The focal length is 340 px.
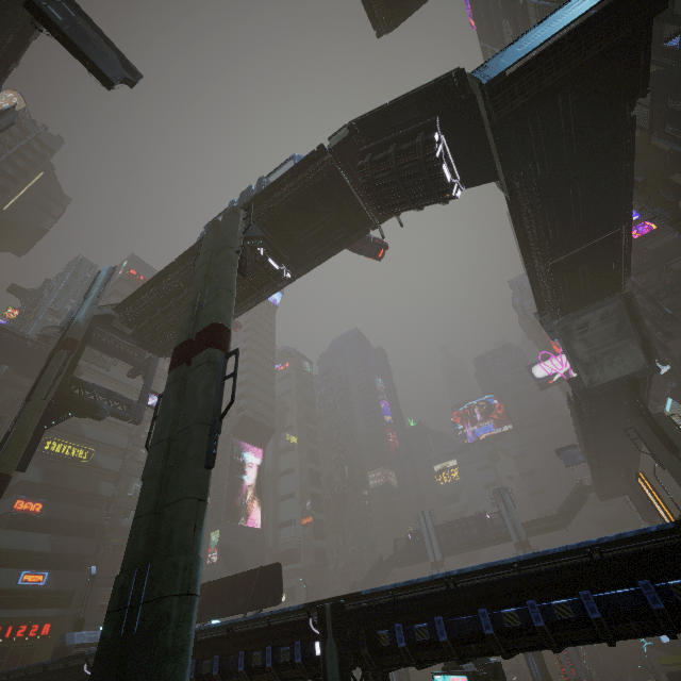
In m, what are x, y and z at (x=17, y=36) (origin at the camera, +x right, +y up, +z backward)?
(-20.47, 19.25, -21.58)

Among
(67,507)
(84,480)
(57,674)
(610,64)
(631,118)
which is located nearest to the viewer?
(610,64)

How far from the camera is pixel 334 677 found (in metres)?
10.9

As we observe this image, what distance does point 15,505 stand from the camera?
33.2 m

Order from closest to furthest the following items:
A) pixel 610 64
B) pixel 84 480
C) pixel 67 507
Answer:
1. pixel 610 64
2. pixel 67 507
3. pixel 84 480

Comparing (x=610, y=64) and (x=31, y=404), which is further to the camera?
(x=31, y=404)

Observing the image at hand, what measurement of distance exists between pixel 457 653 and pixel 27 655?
44363 millimetres

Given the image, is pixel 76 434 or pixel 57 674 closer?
pixel 57 674

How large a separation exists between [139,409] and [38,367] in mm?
22882

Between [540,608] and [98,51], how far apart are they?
2590 centimetres

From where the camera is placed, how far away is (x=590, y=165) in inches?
630

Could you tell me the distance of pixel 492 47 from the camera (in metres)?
38.1

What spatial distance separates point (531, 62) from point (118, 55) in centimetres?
1804

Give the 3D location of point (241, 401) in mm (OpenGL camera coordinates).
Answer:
(-19394, -11927, -66375)

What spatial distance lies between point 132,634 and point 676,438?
34.1 meters

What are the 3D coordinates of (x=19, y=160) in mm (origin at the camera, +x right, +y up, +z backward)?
(-49494, 27825, -52531)

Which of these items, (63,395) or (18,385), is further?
(18,385)

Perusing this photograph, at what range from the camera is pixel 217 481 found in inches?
2301

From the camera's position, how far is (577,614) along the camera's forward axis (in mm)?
8617

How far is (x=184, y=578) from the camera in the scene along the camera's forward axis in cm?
665

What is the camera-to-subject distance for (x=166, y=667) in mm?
5785

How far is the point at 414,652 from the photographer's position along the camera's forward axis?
10227 millimetres

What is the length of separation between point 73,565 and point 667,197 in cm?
5995
